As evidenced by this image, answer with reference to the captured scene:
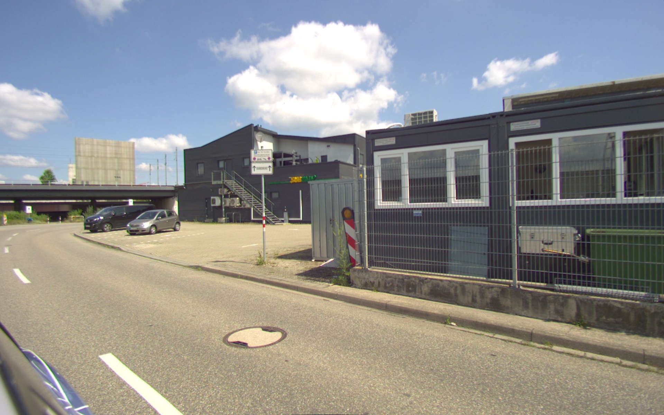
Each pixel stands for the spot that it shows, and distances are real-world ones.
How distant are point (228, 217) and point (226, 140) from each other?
7094 millimetres

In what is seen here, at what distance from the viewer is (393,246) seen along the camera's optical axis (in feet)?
20.8

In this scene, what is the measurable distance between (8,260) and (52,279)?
6534 millimetres

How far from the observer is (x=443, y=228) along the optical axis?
5859 mm

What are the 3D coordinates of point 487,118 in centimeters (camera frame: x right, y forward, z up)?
(262, 566, 139)

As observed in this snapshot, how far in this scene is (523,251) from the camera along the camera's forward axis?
527 centimetres

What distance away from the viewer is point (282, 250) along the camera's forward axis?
12806 millimetres

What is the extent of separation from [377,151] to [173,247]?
12.3 metres

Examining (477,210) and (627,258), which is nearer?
(627,258)

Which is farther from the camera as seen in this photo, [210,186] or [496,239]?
[210,186]

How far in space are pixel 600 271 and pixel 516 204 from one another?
1372mm

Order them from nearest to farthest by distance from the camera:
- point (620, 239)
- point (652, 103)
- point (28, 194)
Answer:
point (620, 239)
point (652, 103)
point (28, 194)

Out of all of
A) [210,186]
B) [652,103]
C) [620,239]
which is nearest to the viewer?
[620,239]

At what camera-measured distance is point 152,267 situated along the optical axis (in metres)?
10.4

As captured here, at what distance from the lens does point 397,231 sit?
6.33 m

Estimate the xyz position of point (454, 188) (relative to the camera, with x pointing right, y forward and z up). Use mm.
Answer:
(2174, 5880, 286)

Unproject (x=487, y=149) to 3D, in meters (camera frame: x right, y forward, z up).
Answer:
(2.62, 5.65, 0.91)

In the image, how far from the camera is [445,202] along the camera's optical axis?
19.5 feet

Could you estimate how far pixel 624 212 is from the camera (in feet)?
15.3

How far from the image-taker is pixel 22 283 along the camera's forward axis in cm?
803

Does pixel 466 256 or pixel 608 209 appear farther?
pixel 466 256

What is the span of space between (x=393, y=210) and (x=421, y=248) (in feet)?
2.72

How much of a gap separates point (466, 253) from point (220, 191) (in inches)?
1186
